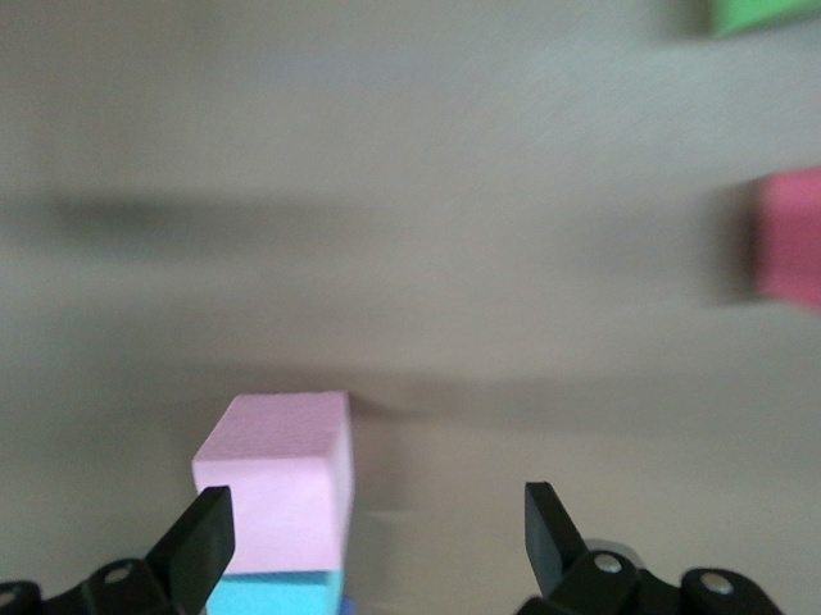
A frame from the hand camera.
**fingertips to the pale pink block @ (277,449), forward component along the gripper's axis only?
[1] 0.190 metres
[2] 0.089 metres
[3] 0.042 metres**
[3] 0.042 metres

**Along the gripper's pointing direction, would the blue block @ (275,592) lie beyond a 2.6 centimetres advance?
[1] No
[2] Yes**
[2] Yes

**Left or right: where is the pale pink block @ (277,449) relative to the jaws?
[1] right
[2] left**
[2] left

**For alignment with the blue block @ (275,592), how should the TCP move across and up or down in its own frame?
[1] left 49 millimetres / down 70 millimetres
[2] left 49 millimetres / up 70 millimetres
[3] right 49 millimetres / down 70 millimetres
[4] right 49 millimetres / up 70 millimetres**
[1] left 49 millimetres / down 70 millimetres

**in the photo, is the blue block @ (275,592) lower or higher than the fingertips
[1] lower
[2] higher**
[1] lower

